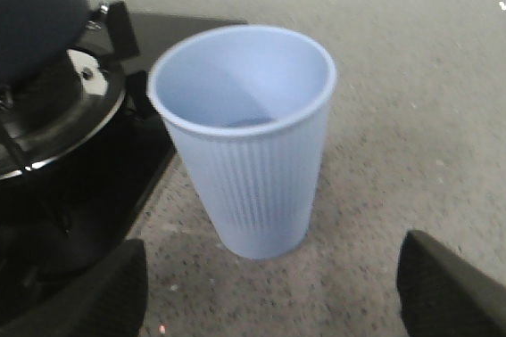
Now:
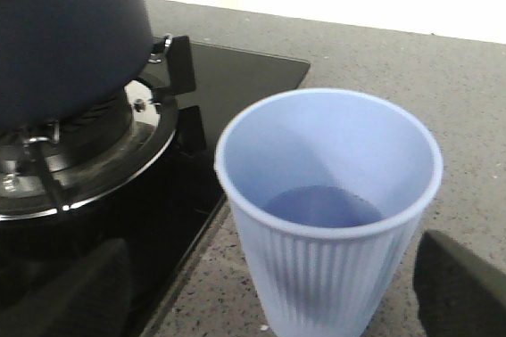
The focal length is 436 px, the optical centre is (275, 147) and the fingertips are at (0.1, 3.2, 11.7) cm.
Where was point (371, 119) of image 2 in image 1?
[284, 50]
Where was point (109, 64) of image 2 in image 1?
[50, 30]
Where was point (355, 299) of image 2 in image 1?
[283, 197]
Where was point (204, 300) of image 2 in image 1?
[165, 230]
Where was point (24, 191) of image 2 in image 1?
out of view
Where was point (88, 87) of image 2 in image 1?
[34, 52]
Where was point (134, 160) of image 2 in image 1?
[88, 121]
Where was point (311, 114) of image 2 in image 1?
[231, 51]
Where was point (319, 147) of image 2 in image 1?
[244, 80]
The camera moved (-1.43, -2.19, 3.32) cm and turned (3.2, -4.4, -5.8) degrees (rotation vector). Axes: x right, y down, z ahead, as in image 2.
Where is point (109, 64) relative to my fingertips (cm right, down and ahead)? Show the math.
In image 1: (50, 30)
Lens distortion: small
Without the rotation = (50, 30) rotated by (-3.2, 4.4, 5.8) degrees = (105, 40)
Parallax in y = 40 - 64 = -24 px
Pixels from centre = 40 - 147 = -107 px
Depth = (focal length * move down - pixels from centre * move ahead) / parallax = (436 * (-2.19) - (-107) * 3.32) / (-24) = (-954.84 - (-355.24)) / (-24) = -599.6 / (-24) = 25.0 cm
Right of the camera = (x - centre x) * depth / focal length = (109 - 275) * 25.0 / 436 = -9.5 cm
Down from the camera = (y - centre y) * depth / focal length = (64 - 147) * 25.0 / 436 = -4.8 cm
From the fingertips = (right, down, depth) - fingertips = (-9.5, -4.8, 25.0) - (0.1, 3.2, 11.7) = (-9.6, -8.0, 13.3) cm
Between the fingers? no
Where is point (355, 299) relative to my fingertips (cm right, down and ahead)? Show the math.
In image 1: (283, 197)
Lens distortion: small
Without the rotation = (283, 197) rotated by (-3.2, 4.4, 5.8) degrees = (310, 224)
Parallax in y = 224 - 299 = -75 px
Pixels from centre = 224 - 147 = 77 px
Depth = (focal length * move down - pixels from centre * move ahead) / parallax = (436 * (-2.19) - 77 * 3.32) / (-75) = (-954.84 - 255.64) / (-75) = -1210.48 / (-75) = 16.1 cm
Right of the camera = (x - centre x) * depth / focal length = (355 - 275) * 16.1 / 436 = 3.0 cm
Down from the camera = (y - centre y) * depth / focal length = (299 - 147) * 16.1 / 436 = 5.6 cm
From the fingertips = (right, down, depth) - fingertips = (3.0, 5.6, 16.1) - (0.1, 3.2, 11.7) = (2.9, 2.4, 4.4) cm
Between the fingers? no
